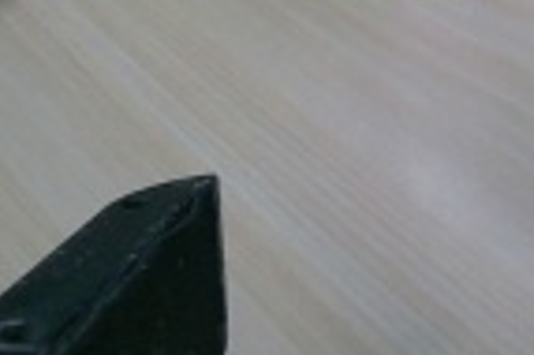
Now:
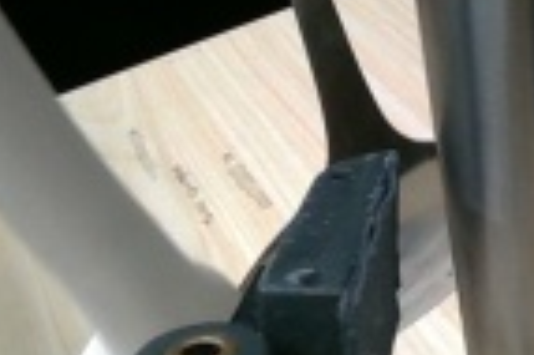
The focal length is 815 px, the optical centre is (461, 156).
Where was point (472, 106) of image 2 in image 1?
moved
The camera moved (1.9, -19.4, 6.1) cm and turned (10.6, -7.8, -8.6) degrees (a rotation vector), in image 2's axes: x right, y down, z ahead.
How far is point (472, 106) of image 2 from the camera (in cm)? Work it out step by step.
In image 1: it moved, so can't triangulate
Depth by eye ~ 6.8 cm
